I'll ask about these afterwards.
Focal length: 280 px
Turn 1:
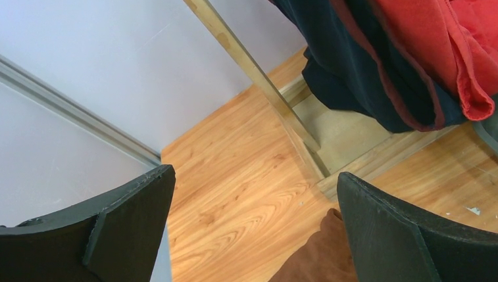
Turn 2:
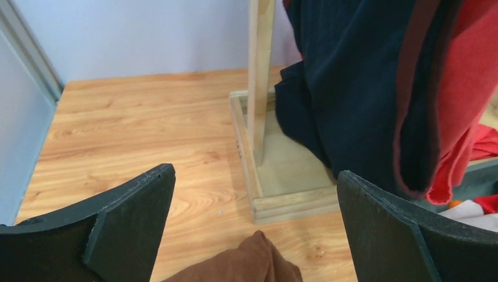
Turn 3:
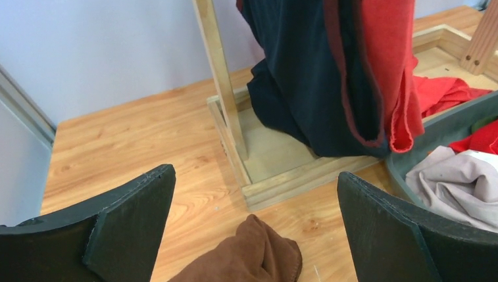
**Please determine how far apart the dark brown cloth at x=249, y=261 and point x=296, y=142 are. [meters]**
0.242 m

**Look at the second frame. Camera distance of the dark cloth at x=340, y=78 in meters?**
0.317 m

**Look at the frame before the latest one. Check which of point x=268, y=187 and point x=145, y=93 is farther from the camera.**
point x=145, y=93

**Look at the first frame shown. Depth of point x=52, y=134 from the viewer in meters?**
0.550 m

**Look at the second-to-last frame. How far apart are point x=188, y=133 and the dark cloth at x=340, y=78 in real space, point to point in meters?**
0.303 m

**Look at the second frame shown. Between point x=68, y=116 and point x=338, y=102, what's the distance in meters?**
0.493 m

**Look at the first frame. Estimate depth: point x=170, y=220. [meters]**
0.621 m

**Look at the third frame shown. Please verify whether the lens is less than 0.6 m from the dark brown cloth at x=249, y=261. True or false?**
true

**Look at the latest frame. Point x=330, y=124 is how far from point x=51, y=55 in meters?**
0.539 m

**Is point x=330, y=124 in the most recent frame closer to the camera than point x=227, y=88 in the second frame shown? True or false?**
true

